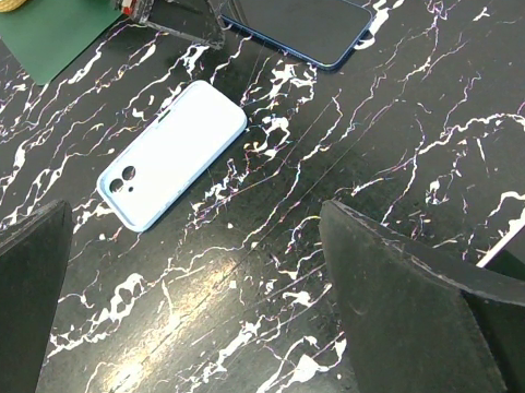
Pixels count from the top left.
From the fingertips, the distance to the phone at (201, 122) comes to 27.0 centimeters.
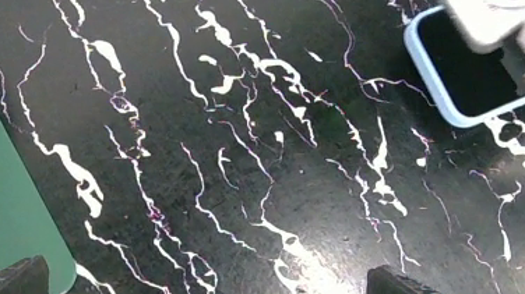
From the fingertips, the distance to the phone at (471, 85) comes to 24.9 centimeters.
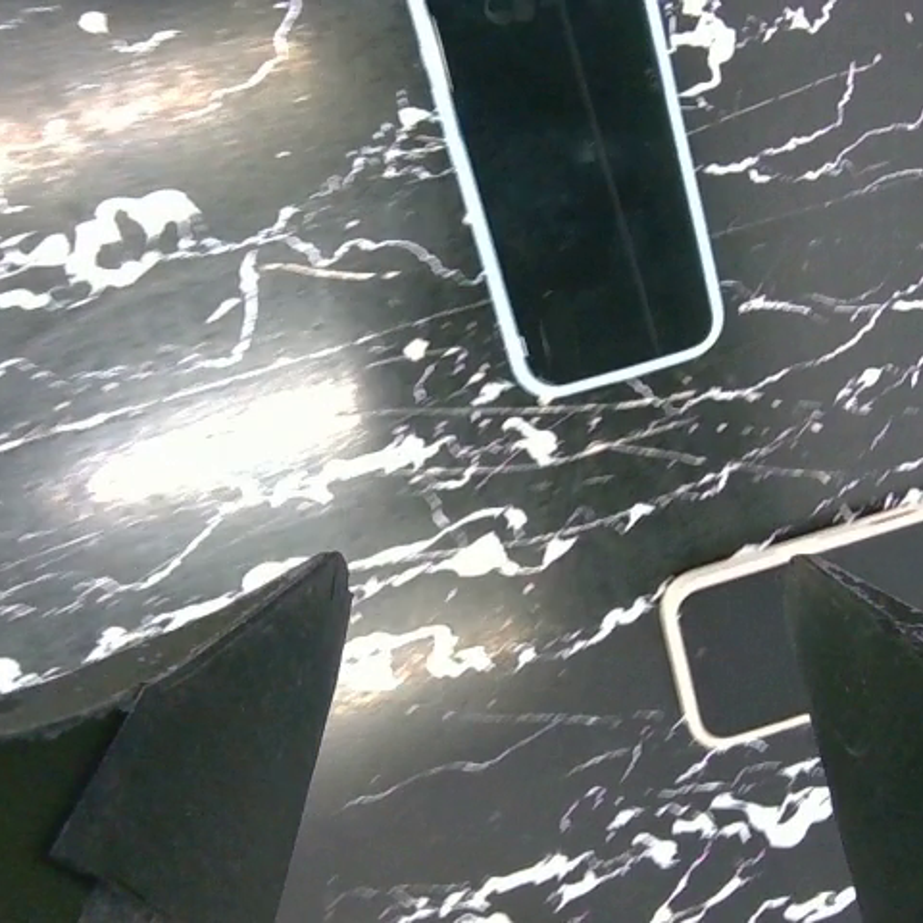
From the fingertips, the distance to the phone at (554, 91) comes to 17.1 centimeters.
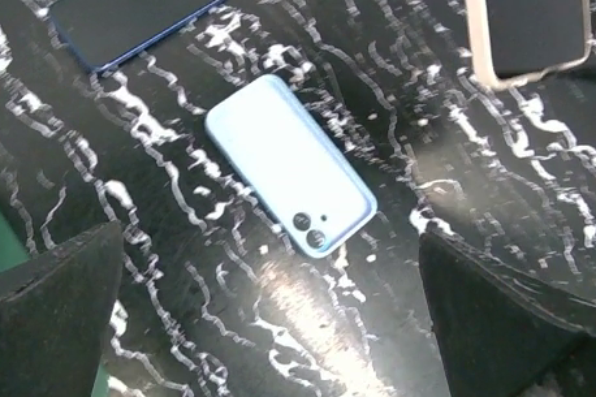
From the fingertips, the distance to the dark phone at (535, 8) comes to 27.1 centimeters.
